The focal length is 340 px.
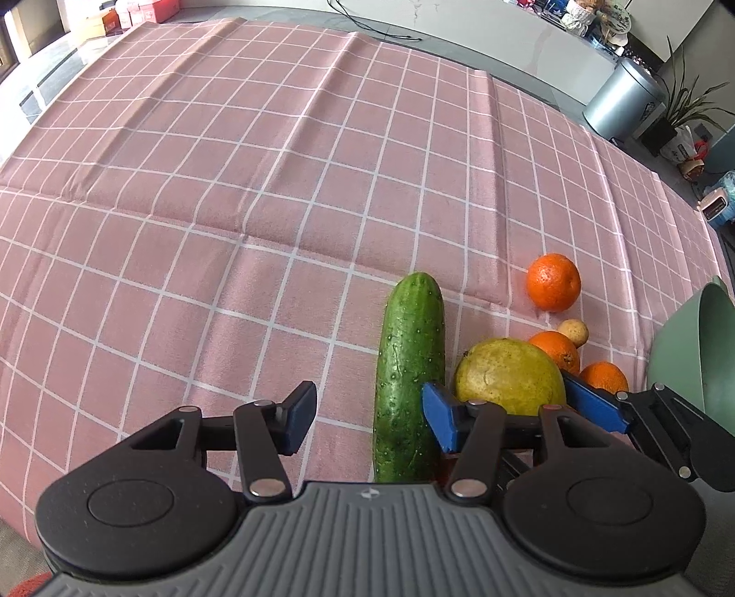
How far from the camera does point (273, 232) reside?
216mm

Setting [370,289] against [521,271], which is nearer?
[370,289]

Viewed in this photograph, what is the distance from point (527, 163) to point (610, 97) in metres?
1.348

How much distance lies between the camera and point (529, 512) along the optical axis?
49 mm

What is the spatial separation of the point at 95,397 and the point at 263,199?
177mm

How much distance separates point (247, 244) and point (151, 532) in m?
0.194

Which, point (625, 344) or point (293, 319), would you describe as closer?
point (293, 319)

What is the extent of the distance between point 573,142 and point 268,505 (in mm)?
471

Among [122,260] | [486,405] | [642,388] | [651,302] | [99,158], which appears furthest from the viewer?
[651,302]

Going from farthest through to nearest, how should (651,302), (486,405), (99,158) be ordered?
(651,302), (99,158), (486,405)

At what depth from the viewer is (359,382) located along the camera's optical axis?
19.7cm

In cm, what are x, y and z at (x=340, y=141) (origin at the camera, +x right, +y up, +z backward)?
(-2.4, 13.6, -25.8)

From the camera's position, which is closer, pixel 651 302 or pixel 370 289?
pixel 370 289

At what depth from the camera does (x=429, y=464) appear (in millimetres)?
157

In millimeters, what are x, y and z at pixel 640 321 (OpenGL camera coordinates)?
(267, -14, -259)

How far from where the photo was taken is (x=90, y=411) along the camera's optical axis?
0.155 m

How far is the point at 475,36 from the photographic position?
1084mm

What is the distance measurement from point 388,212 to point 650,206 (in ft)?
1.334

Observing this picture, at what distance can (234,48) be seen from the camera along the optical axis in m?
0.291

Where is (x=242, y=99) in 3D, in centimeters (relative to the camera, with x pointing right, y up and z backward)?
(-11.8, 19.3, -26.0)

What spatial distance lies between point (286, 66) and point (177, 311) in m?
0.276

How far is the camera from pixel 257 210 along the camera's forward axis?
219mm

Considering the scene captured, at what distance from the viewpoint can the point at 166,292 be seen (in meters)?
0.190
